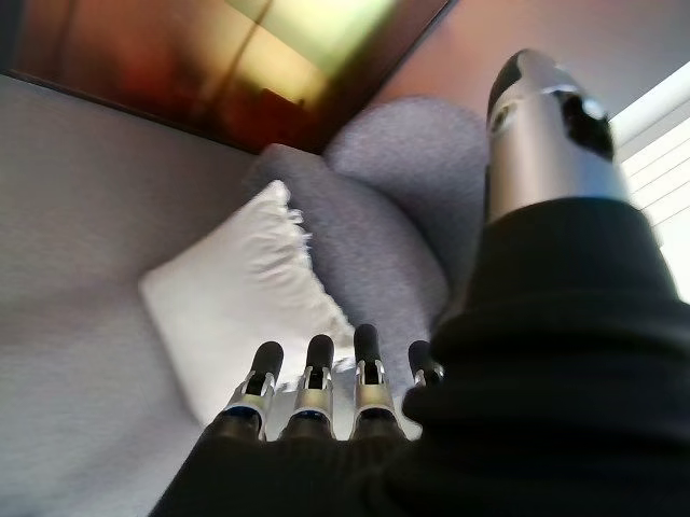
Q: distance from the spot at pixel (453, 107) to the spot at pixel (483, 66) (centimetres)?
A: 38.2 centimetres
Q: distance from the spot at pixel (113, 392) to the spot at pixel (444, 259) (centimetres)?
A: 98.7 centimetres
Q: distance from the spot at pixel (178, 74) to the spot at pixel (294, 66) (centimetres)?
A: 41.8 centimetres
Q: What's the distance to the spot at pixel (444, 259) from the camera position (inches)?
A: 45.5 inches
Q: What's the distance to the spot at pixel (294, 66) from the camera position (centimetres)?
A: 127.2 centimetres
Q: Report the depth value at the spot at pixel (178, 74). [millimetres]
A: 1107 millimetres
